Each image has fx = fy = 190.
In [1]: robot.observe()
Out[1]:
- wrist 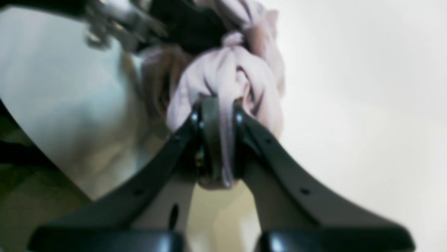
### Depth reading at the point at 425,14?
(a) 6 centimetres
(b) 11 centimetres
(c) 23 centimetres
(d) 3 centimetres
(c) 23 centimetres

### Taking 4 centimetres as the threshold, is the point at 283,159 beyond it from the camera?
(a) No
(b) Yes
(b) Yes

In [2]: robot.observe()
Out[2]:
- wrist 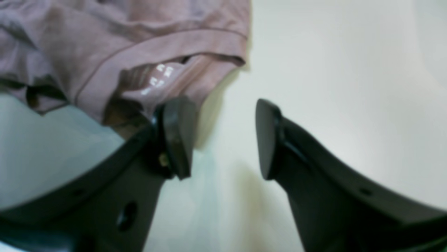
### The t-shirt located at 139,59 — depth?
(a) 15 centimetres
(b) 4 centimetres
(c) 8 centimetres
(a) 15 centimetres

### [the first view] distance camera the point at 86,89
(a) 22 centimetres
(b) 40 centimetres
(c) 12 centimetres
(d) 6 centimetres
(a) 22 centimetres

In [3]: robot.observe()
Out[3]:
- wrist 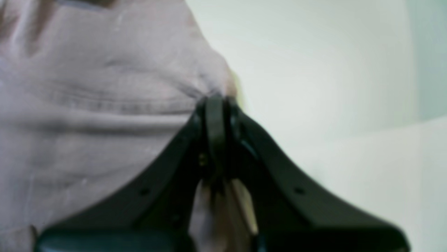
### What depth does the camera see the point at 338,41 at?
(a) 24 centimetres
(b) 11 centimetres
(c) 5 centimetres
(b) 11 centimetres

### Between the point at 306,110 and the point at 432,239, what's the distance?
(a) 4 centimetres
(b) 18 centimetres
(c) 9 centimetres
(c) 9 centimetres

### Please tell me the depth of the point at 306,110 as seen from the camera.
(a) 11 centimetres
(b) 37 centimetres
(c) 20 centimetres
(a) 11 centimetres

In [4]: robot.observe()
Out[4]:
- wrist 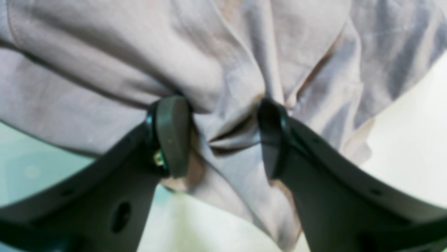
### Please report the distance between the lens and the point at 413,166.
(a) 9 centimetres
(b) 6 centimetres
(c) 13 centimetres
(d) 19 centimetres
(c) 13 centimetres

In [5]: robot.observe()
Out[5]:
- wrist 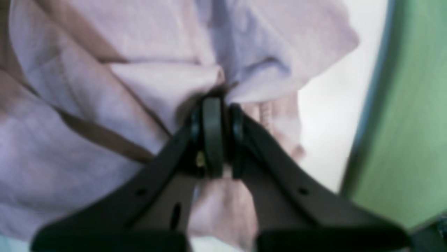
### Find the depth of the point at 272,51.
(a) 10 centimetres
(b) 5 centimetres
(a) 10 centimetres

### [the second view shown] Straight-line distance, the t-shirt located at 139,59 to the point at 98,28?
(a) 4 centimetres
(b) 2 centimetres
(a) 4 centimetres

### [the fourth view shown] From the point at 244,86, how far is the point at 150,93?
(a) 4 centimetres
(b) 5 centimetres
(b) 5 centimetres

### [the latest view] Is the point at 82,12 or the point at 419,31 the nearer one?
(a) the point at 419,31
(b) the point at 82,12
(b) the point at 82,12

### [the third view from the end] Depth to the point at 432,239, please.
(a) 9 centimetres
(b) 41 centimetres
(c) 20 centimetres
(a) 9 centimetres

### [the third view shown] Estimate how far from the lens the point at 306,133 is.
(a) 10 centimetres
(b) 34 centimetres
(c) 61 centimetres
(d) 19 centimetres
(a) 10 centimetres

